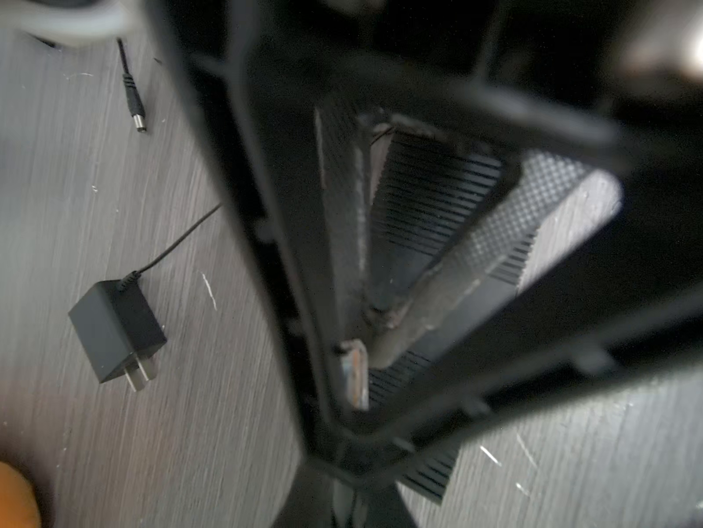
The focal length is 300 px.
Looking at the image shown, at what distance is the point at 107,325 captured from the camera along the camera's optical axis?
175 millimetres

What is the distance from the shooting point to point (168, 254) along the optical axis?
0.19 m

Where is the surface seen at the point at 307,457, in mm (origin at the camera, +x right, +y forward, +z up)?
(-9, 58, -35)

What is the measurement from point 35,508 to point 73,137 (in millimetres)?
275

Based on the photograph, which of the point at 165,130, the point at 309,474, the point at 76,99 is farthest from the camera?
the point at 76,99

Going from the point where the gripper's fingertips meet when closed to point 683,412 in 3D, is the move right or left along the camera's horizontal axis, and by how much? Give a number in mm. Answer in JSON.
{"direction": "right", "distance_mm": 139}

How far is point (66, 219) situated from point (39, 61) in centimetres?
12.8

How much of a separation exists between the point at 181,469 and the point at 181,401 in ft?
0.13

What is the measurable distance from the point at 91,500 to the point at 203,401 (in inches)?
5.06

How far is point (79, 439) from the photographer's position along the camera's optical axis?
219mm

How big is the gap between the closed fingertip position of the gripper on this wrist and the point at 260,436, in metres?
0.11

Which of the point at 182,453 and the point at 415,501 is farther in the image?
the point at 182,453

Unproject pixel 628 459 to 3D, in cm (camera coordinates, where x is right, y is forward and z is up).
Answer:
(11.7, 13.2, -7.7)

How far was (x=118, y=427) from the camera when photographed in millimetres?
208

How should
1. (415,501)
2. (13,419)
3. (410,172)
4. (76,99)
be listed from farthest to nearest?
(13,419)
(76,99)
(415,501)
(410,172)

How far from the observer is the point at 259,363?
6.97 inches

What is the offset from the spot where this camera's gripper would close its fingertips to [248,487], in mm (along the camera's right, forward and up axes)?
(-58, 85, -78)

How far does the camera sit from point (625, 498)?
13.3 cm

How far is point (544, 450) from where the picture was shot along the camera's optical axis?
140mm

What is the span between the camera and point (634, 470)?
13.2 centimetres

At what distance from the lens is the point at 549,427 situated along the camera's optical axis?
14.0 cm

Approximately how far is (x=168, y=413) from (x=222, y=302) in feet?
0.27

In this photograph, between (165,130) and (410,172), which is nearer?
(410,172)

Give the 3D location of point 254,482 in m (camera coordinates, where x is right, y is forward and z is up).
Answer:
(-0.059, 0.179, -0.122)

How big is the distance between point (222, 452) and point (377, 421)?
0.588ft

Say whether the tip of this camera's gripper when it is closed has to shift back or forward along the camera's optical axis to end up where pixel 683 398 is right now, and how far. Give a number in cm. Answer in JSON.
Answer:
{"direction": "forward", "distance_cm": 3.1}
